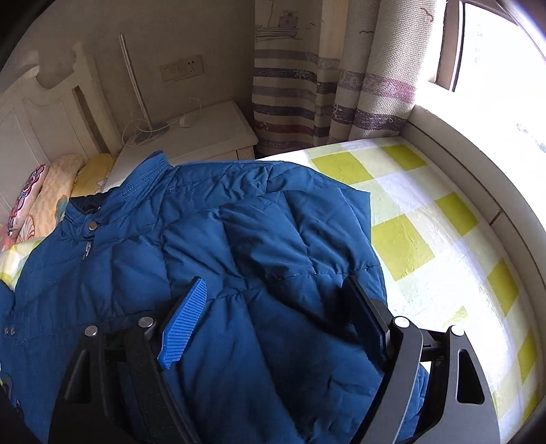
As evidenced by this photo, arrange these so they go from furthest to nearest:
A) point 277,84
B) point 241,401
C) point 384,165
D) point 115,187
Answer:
point 277,84 → point 384,165 → point 115,187 → point 241,401

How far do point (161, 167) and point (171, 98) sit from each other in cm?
70.8

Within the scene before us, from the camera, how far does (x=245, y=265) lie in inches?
4.90

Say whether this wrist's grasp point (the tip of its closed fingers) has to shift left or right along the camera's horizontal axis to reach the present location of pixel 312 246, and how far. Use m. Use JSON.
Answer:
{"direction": "right", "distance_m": 0.021}

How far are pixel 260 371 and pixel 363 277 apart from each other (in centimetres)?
8.0

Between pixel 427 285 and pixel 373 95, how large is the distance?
240mm

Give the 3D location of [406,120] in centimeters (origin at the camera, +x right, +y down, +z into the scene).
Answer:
(21.3, -17.2, 26.1)

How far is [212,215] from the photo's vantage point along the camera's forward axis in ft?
0.47

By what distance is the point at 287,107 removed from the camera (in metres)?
0.56

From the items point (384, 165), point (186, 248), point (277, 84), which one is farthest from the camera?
point (277, 84)

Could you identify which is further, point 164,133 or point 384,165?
point 164,133

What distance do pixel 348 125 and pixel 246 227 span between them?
259 millimetres

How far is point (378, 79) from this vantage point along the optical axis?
0.20 m

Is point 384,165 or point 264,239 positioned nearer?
point 264,239

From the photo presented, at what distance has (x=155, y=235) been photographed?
0.14 m

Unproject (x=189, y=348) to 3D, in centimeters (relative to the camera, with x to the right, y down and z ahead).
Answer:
(-4.6, 6.5, 9.2)

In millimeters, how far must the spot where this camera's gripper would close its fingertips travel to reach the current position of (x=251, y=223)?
43

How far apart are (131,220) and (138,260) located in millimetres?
63

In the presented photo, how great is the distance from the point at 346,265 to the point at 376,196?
0.386ft

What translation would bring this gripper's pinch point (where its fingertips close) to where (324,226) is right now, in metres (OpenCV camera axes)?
(0.031, -0.036, 0.006)

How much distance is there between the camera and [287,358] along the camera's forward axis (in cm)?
9.0

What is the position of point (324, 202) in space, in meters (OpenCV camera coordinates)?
(0.036, -0.018, 0.151)

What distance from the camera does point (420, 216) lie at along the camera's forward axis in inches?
7.25

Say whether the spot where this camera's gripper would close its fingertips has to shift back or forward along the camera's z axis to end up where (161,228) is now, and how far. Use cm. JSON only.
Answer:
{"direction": "forward", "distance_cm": 2.6}

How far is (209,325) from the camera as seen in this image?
0.10 m

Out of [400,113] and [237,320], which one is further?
[400,113]

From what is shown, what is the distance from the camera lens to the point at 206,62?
61.1 cm
